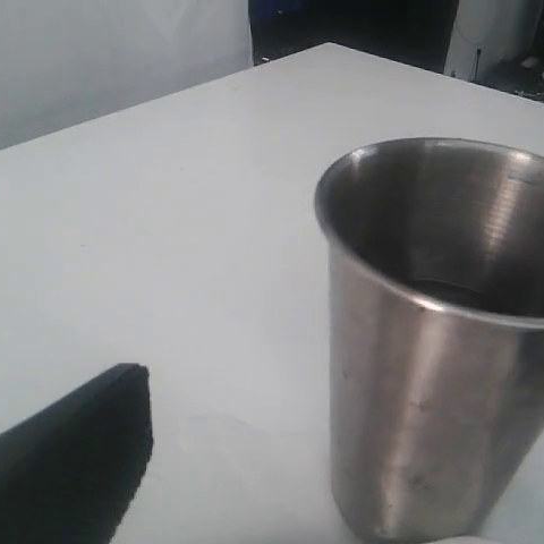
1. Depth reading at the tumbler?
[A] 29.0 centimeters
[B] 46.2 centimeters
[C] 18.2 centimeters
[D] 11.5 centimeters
D
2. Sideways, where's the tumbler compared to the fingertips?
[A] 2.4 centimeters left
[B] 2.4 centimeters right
B
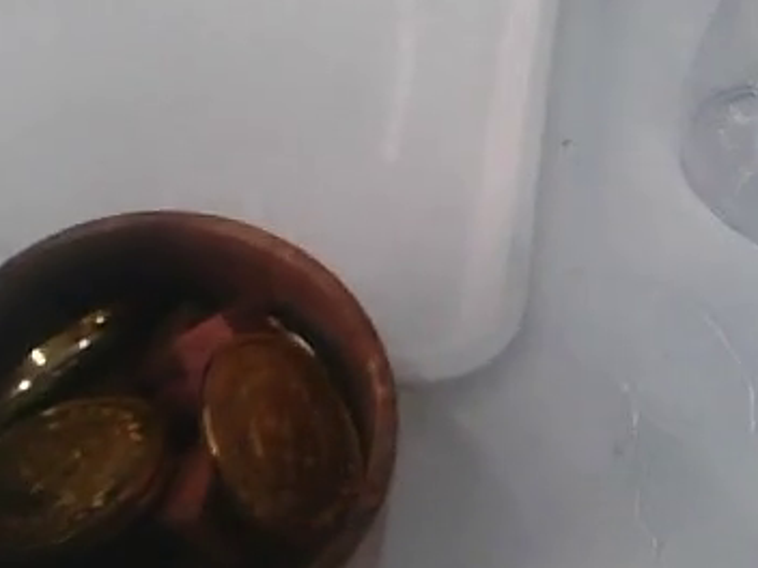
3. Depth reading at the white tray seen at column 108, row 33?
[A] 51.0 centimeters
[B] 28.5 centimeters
B
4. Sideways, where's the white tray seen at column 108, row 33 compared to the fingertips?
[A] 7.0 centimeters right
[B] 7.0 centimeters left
B
